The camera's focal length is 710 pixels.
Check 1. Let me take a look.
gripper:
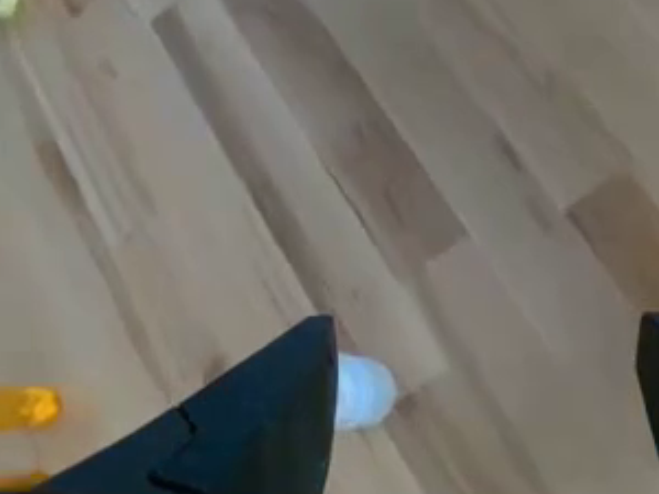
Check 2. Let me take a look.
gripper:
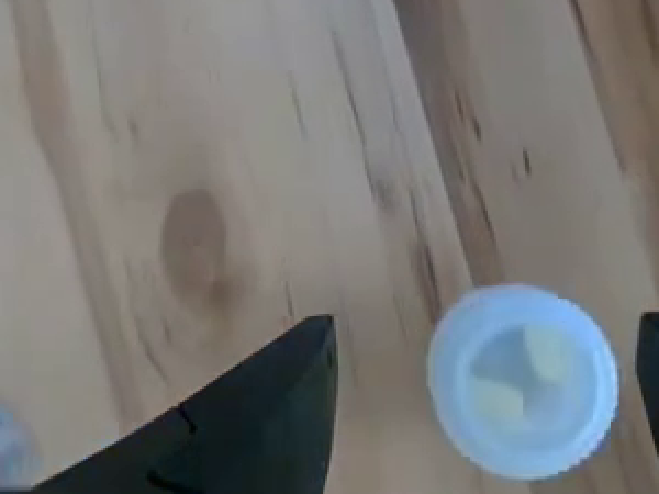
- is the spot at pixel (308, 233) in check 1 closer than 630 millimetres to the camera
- yes
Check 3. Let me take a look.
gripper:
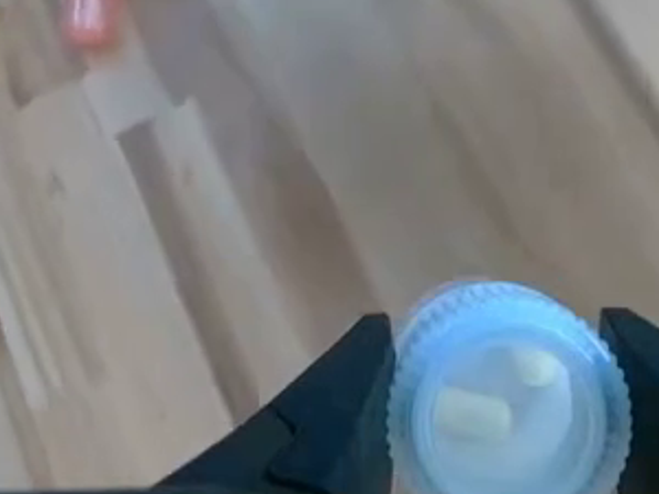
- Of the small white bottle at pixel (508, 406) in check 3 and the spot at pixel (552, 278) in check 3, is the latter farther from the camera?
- yes
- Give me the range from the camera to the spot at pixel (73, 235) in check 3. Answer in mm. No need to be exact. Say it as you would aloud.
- three hundred seventy-six millimetres
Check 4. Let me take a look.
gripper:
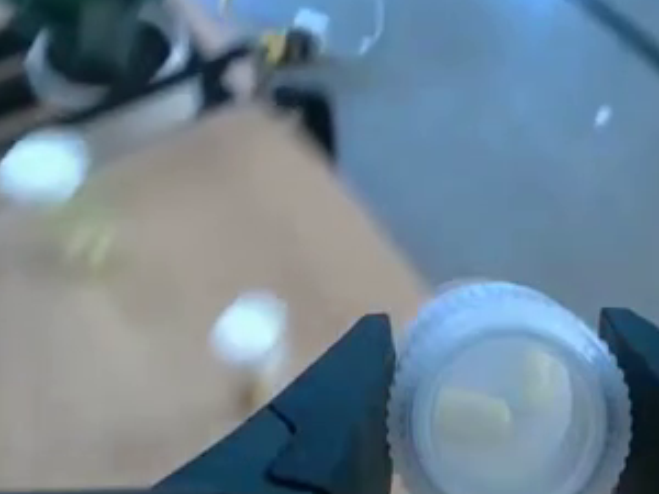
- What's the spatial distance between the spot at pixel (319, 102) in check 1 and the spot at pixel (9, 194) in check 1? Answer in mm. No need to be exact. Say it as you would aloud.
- two hundred three millimetres
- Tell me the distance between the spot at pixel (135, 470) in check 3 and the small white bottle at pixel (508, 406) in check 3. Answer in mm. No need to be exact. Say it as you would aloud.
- two hundred ninety-four millimetres
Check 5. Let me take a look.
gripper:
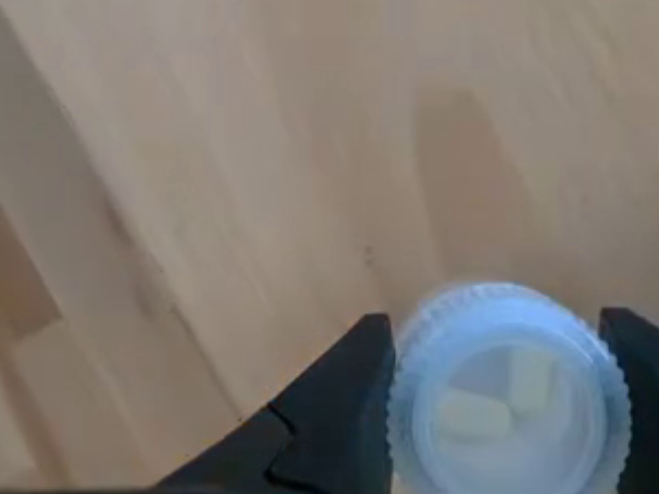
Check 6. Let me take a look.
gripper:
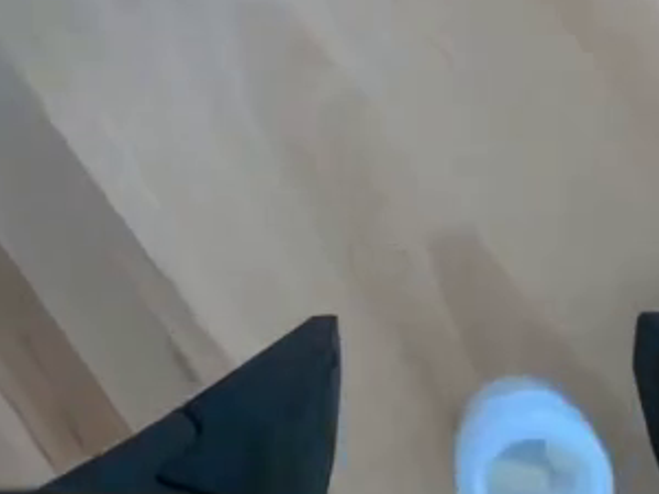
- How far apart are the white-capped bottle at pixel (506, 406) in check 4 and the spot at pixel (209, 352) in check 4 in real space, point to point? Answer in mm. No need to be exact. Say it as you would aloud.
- two hundred fourteen millimetres
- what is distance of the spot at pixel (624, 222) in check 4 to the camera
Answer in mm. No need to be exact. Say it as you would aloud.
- one thousand four hundred eighty-four millimetres
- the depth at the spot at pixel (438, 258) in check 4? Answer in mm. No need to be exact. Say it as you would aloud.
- one thousand four hundred thirty-seven millimetres
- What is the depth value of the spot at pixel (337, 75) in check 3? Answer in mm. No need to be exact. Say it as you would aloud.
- three hundred sixty-four millimetres
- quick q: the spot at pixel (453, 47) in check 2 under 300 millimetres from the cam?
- yes
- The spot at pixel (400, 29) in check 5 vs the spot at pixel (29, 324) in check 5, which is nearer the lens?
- the spot at pixel (400, 29) in check 5
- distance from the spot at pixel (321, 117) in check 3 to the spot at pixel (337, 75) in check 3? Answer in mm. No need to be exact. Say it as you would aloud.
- twenty-four millimetres
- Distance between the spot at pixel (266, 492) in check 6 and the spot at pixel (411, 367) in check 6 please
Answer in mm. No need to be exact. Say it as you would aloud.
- one hundred thirty-six millimetres
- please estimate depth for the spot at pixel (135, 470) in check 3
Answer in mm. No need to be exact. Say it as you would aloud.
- three hundred forty-seven millimetres
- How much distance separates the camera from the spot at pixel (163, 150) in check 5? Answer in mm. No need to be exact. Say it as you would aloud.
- one hundred sixty-five millimetres
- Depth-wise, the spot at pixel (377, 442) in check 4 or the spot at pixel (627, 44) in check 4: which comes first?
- the spot at pixel (377, 442) in check 4
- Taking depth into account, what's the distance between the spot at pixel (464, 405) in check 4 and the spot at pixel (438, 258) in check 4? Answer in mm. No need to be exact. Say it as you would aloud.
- one thousand three hundred sixty-five millimetres
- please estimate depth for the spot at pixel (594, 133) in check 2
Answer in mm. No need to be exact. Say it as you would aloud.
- one hundred seventy-three millimetres
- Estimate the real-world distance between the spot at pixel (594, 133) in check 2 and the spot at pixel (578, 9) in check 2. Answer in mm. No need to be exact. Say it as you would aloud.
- thirty-two millimetres
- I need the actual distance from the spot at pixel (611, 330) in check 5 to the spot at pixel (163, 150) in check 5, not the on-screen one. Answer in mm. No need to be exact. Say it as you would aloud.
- one hundred eight millimetres
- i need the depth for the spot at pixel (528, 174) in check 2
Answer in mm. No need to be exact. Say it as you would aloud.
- one hundred seventy-four millimetres
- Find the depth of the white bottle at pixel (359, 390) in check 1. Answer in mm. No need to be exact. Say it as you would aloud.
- three hundred thirty-four millimetres
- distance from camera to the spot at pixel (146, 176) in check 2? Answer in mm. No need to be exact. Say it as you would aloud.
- one hundred eighty-eight millimetres
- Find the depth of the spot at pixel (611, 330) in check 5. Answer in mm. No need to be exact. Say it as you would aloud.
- ninety-four millimetres
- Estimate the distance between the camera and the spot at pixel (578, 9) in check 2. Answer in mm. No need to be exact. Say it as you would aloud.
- one hundred seventy-four millimetres
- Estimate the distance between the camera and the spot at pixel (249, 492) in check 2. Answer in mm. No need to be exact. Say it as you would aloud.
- seventy millimetres
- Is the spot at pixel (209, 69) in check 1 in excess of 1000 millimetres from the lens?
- no
